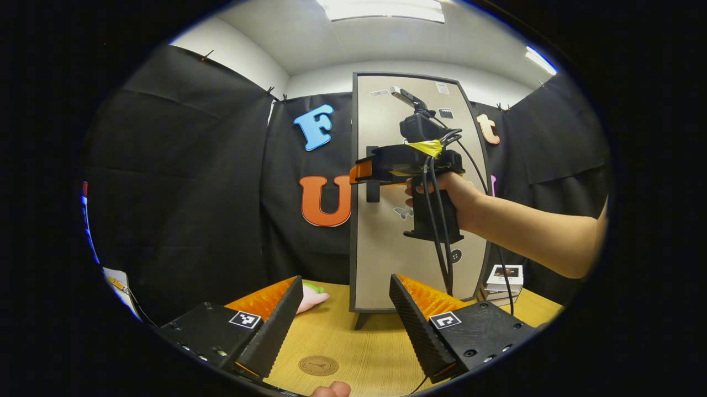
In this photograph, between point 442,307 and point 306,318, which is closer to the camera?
point 442,307

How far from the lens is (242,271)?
76.1 centimetres

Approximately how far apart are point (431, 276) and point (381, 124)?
45.4cm

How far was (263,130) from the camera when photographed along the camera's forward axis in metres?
0.898

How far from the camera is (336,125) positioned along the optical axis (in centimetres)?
94.6

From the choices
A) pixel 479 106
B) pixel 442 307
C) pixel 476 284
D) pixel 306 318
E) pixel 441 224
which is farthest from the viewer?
pixel 479 106

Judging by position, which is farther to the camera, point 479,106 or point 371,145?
point 479,106

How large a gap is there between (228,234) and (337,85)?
1.658 meters

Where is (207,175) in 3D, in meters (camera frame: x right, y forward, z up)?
(-0.679, 0.628, 0.131)

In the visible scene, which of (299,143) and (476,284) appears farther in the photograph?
(299,143)

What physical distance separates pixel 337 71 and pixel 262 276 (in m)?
2.139

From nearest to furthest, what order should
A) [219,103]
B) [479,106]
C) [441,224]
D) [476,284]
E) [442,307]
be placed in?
1. [442,307]
2. [441,224]
3. [476,284]
4. [219,103]
5. [479,106]

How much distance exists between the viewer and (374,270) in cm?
39.1

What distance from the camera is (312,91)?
4.625 feet

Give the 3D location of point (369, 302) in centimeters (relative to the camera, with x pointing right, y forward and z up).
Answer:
(4.9, 39.2, -30.9)

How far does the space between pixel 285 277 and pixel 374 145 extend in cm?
95.4

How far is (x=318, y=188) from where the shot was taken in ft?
2.932

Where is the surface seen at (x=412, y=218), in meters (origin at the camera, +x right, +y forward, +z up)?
(0.141, 0.385, -0.049)

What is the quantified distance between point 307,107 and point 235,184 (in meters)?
0.703

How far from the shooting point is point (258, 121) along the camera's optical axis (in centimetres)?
85.6

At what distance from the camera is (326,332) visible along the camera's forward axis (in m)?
0.404

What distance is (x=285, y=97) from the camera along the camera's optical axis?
3.342ft

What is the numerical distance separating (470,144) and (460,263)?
35.7 cm
